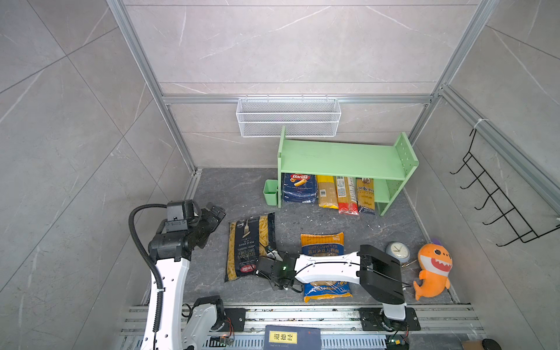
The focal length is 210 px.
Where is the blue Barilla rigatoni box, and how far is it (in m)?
(301, 187), 0.900 m
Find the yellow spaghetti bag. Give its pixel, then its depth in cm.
(326, 185), 95.5 cm
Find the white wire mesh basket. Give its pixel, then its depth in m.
(303, 119), 0.900 m
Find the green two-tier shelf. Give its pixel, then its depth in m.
(380, 162), 0.921 m
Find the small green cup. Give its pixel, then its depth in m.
(270, 190), 1.090 m
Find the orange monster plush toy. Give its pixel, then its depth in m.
(435, 260), 0.801 m
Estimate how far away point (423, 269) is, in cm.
81.7
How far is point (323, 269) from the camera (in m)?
0.527
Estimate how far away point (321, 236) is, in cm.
93.2
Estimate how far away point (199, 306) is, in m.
0.637
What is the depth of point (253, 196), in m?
1.103
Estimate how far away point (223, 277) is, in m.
0.840
